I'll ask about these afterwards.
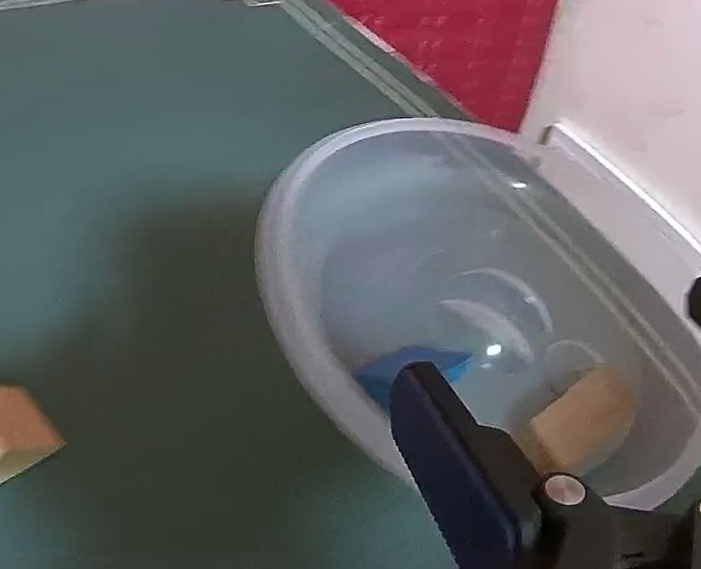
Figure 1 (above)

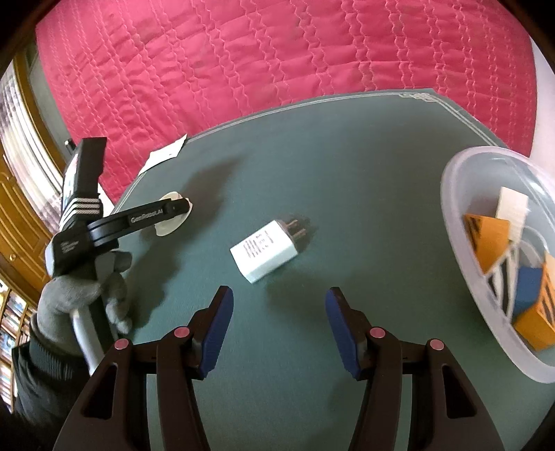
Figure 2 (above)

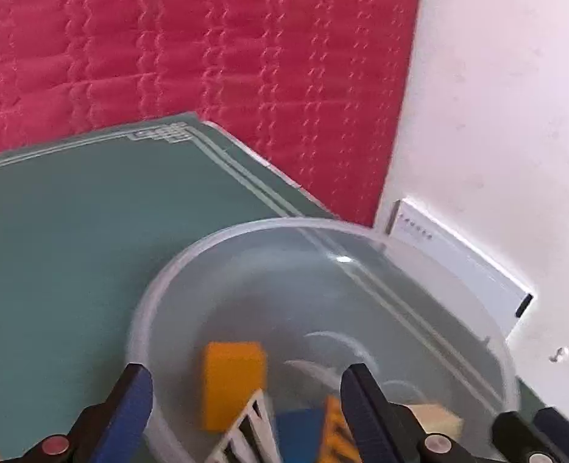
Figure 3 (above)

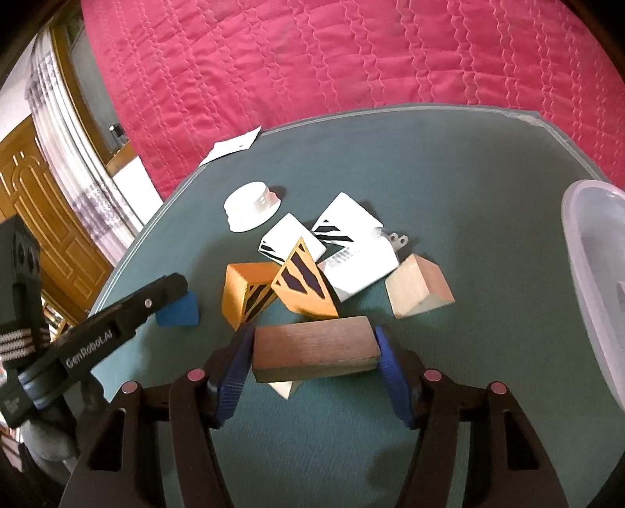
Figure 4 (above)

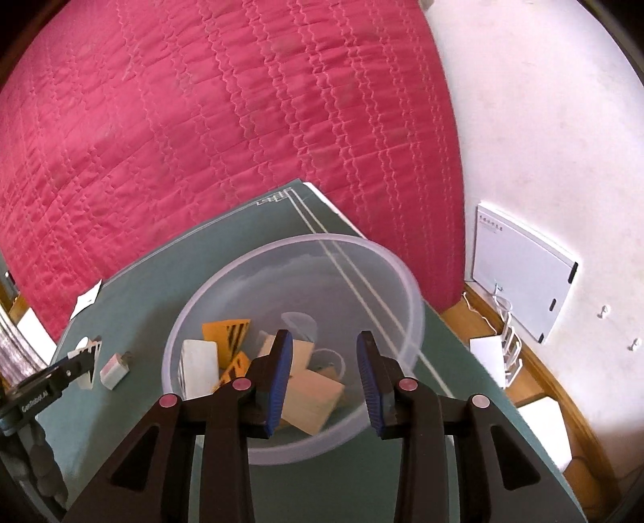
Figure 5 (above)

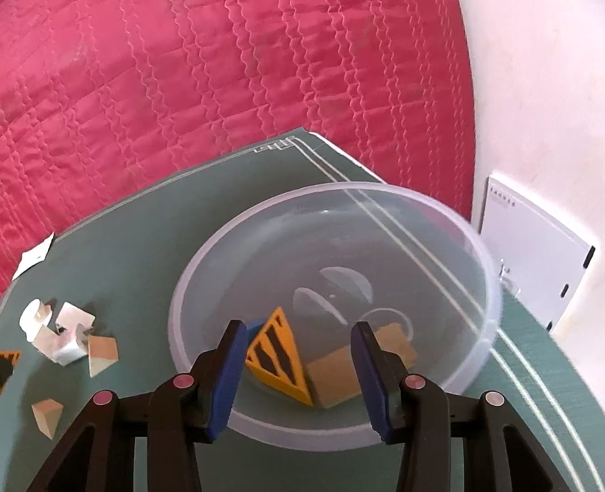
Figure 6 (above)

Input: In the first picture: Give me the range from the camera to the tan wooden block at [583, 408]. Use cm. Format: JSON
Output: {"answer_cm": 22.6}
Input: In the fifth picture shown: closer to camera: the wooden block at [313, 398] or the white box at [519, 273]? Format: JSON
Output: {"answer": "wooden block"}
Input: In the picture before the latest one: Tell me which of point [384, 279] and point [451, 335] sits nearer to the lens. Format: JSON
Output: {"answer": "point [451, 335]"}
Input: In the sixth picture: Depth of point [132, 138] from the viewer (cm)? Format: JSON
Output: {"answer_cm": 46.9}
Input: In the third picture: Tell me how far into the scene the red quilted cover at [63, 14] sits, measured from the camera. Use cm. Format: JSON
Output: {"answer_cm": 35.5}
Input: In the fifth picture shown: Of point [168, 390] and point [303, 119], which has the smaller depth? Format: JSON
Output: {"answer": "point [168, 390]"}
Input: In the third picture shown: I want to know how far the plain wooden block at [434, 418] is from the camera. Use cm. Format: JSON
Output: {"answer_cm": 16.3}
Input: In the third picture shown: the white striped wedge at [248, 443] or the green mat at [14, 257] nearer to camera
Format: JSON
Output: {"answer": "white striped wedge"}
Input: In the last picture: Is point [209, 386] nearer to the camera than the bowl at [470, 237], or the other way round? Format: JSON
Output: {"answer": "point [209, 386]"}
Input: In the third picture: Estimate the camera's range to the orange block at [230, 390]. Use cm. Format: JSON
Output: {"answer_cm": 16.5}
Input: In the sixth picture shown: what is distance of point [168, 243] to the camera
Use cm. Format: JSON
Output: {"answer_cm": 32.1}
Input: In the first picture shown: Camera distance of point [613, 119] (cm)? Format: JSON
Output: {"answer_cm": 84.8}
